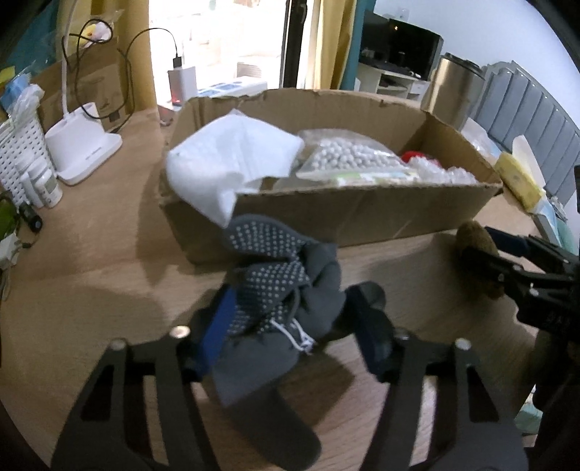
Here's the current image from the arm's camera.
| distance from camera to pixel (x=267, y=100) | 164 millimetres |
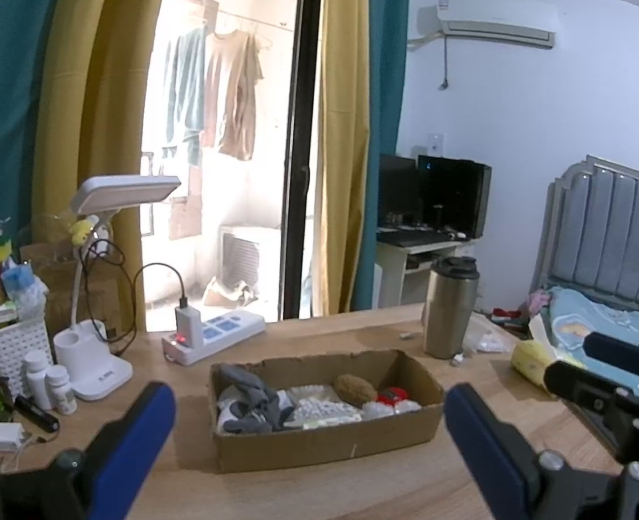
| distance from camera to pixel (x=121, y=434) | 77 millimetres |
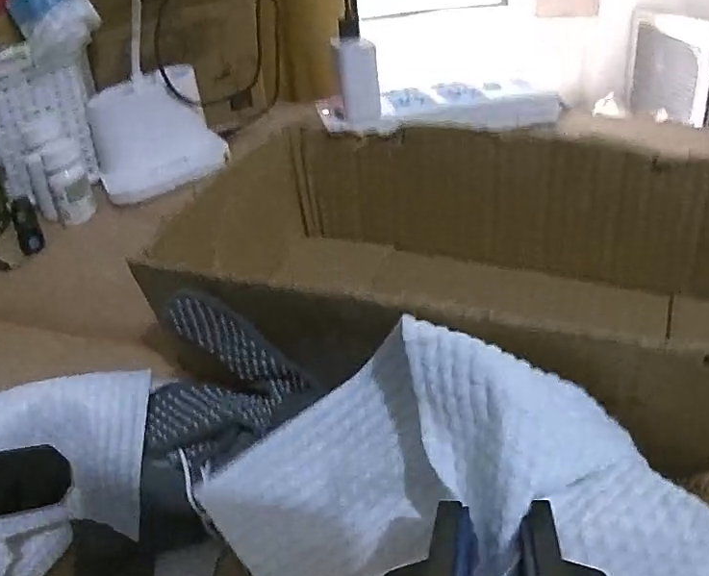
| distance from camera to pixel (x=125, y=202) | 425 millimetres |
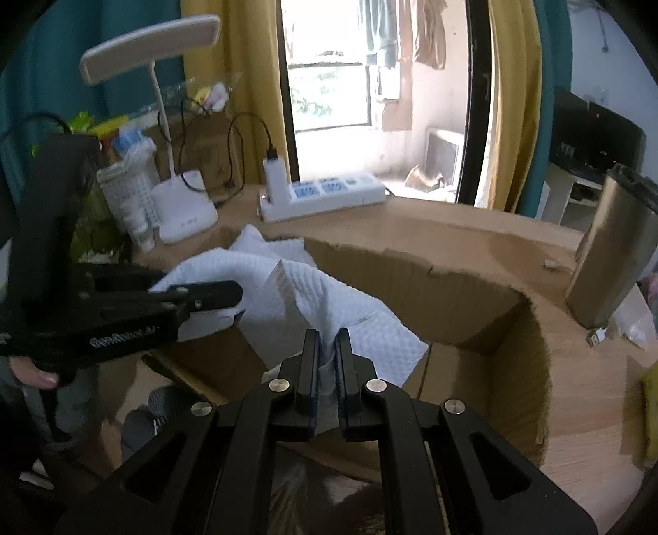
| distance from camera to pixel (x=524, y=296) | 129 millimetres |
